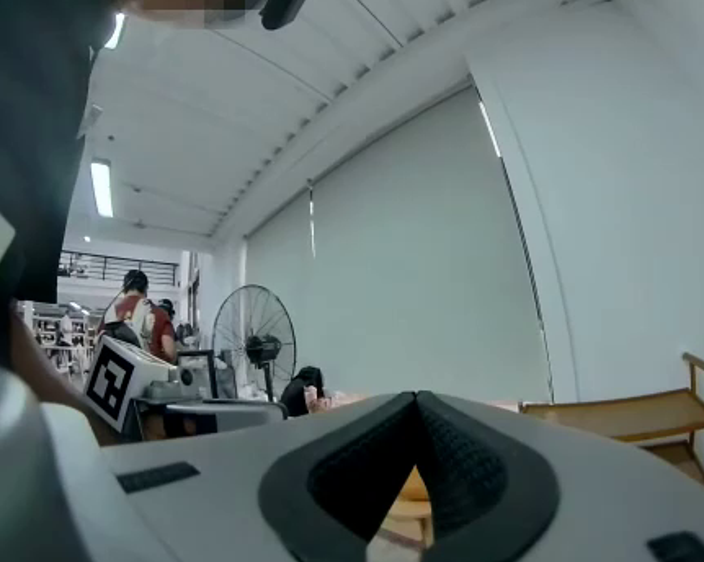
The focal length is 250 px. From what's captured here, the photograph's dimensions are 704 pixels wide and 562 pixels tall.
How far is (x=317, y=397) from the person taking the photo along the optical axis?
6.662 ft

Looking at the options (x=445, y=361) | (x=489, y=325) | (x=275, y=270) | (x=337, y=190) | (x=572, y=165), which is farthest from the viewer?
(x=275, y=270)

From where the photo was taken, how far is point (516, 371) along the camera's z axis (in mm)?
954

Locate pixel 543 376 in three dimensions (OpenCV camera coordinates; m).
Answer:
(0.843, 0.452, 0.862)

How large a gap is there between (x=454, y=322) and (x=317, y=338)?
1267 millimetres

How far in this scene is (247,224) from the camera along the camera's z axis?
3.051 meters

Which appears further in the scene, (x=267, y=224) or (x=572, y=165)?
(x=267, y=224)

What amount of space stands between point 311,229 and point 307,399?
145.4 cm

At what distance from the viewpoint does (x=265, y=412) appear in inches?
7.83

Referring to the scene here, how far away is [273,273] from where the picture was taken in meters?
2.726

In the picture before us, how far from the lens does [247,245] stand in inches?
129.71

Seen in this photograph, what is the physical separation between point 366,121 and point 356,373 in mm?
1830

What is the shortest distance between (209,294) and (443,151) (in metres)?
3.791

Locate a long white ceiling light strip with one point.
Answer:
(100, 190)

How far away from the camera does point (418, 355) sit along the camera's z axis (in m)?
1.371

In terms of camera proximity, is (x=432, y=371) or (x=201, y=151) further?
(x=201, y=151)

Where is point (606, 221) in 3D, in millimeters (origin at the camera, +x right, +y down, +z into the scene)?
(899, -226, 578)

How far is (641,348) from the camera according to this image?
1.541 ft
